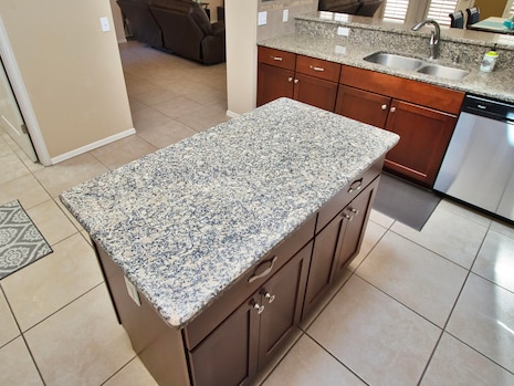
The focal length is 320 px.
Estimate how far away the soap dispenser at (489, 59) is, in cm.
217.4
